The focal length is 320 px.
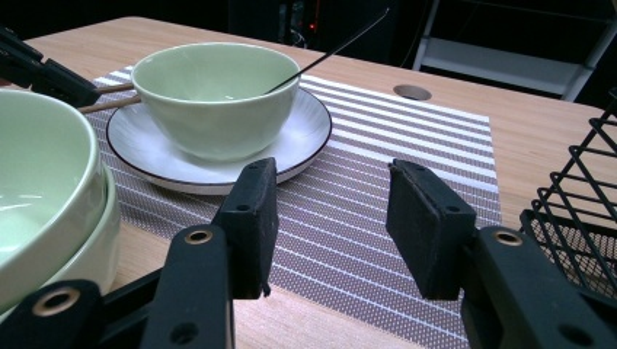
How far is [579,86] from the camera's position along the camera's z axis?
57.57 inches

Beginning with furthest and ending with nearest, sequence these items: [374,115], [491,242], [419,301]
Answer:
1. [374,115]
2. [419,301]
3. [491,242]

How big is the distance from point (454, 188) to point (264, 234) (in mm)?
227

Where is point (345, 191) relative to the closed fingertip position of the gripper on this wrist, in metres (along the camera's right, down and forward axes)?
(0.021, 0.007, 0.137)

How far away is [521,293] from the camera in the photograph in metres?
0.053

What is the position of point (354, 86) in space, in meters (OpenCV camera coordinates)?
(0.061, -0.115, 0.413)

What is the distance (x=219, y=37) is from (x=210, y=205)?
0.414 meters

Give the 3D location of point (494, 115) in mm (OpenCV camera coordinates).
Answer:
(224, -71, 377)

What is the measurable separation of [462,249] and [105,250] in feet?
0.437

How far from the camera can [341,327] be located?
0.165 meters

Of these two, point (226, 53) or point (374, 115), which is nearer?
point (226, 53)

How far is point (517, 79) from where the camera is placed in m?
1.584

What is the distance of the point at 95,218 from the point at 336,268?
0.426 ft

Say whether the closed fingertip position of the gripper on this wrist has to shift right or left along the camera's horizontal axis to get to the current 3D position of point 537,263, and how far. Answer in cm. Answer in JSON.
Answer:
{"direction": "right", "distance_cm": 3.5}

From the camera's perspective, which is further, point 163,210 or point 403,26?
point 403,26

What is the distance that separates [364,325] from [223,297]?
0.137 meters

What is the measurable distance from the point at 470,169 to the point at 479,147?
1.80 inches

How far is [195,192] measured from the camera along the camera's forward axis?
20.5cm

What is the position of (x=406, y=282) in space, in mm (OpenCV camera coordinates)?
(59, 65, 189)

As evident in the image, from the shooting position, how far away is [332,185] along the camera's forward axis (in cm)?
25.4

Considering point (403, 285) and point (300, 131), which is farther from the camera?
point (300, 131)

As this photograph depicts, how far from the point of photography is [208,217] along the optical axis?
8.56 inches

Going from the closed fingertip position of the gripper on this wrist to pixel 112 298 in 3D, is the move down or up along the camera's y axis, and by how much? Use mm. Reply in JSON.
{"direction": "down", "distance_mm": 18}

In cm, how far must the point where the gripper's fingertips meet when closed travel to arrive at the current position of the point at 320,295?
9.1

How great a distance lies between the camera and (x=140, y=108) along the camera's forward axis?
0.277 metres

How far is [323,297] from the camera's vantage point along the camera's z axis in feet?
0.583

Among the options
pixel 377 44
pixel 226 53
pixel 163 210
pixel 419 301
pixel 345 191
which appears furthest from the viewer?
pixel 377 44
